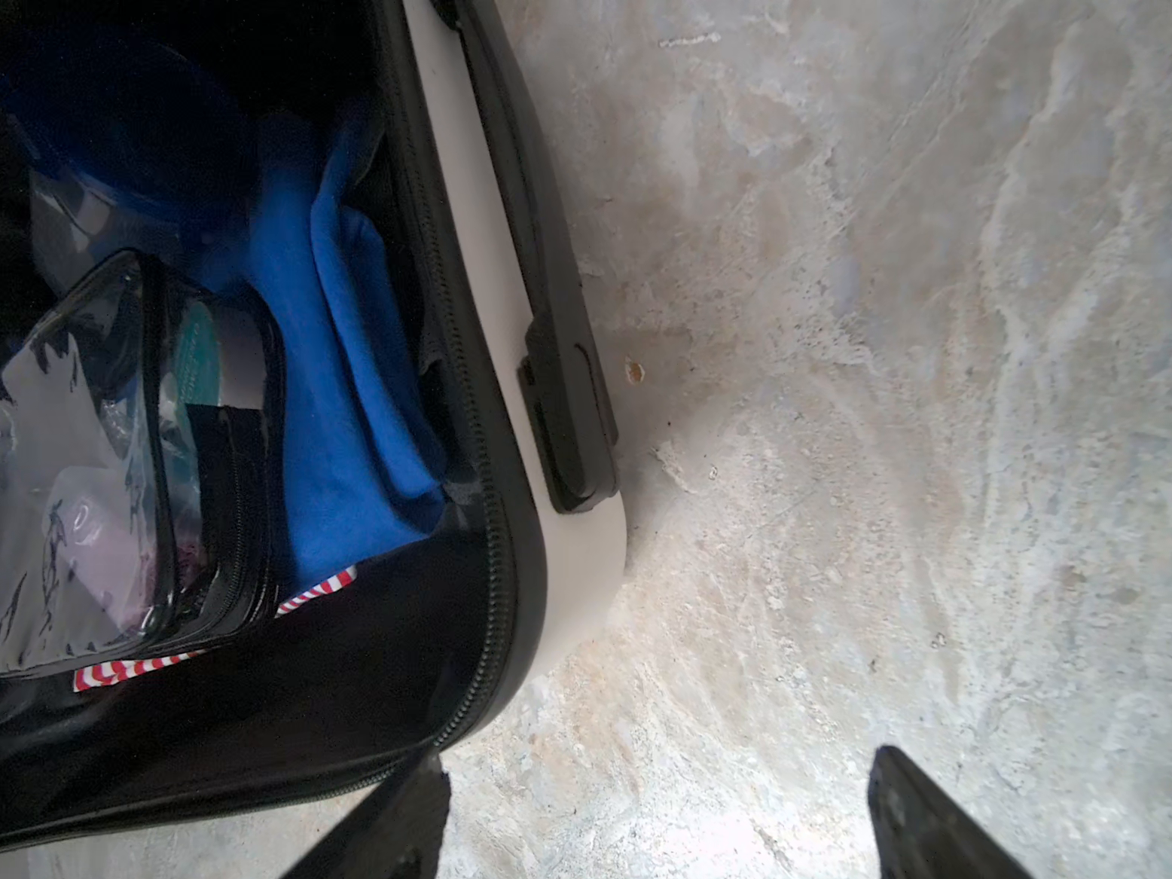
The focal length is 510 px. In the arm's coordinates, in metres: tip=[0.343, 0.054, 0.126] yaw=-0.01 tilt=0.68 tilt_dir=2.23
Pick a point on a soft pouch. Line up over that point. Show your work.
Soft pouch: pixel (112, 468)
Where the gripper would land: (771, 639)
Gap right in the image ~ -0.228 m
Gap up in the image ~ 0.063 m
Image right, in the arm's axes = (cos(yaw), sin(yaw)) = (cos(-0.01), sin(-0.01)) = (1.000, -0.010)
Image up, in the arm's axes = (-sin(yaw), cos(yaw)) = (0.010, 1.000)
Move = gap right * image right + gap up * image up = -0.228 * (1.000, -0.010) + 0.063 * (0.010, 1.000) = (-0.227, 0.065) m
Goal = tip + move = (0.343, 0.054) + (-0.227, 0.065) = (0.116, 0.119) m
Distance to move = sqrt((-0.227)**2 + 0.065**2) = 0.236 m
Lined up already (within 0.02 m)? 0.236 >= 0.02, so no
